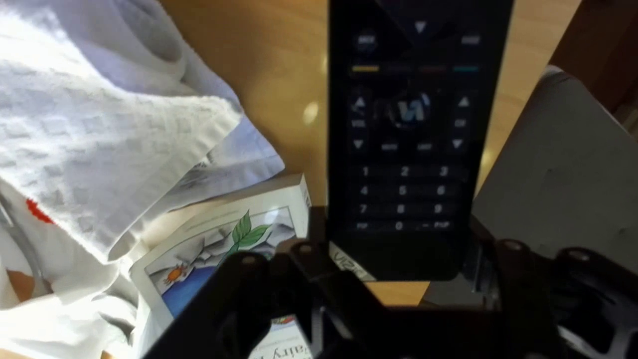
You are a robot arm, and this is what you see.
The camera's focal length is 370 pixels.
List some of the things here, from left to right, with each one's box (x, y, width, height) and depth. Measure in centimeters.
- white cloth towel: [0, 0, 283, 359]; 23.5 cm
- white paperback book: [130, 175, 244, 184]; 26.9 cm

